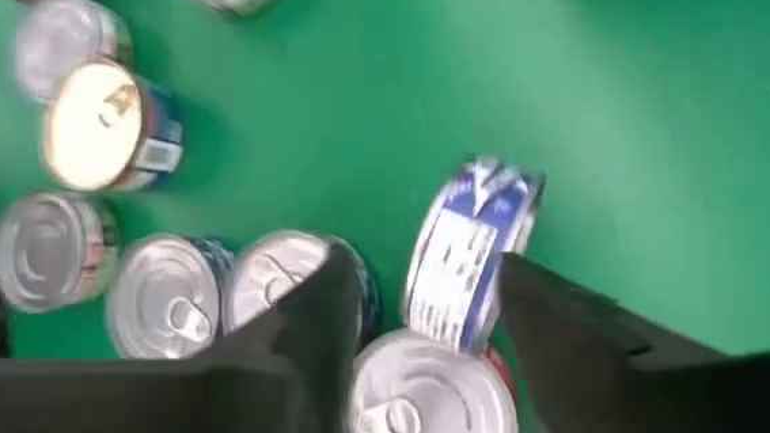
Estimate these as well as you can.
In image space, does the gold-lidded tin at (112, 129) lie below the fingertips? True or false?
false
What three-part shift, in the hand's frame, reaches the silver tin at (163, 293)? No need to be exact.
left 145 millimetres, down 90 millimetres, forward 123 millimetres
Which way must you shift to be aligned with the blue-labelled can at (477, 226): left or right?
right
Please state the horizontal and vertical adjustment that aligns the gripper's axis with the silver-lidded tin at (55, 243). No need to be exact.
left 236 millimetres, down 78 millimetres
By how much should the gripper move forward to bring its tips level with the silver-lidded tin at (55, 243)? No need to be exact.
164 millimetres
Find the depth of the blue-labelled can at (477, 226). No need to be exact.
156 millimetres
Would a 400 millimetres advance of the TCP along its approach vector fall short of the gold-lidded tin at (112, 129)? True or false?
false
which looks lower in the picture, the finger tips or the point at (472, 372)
the point at (472, 372)
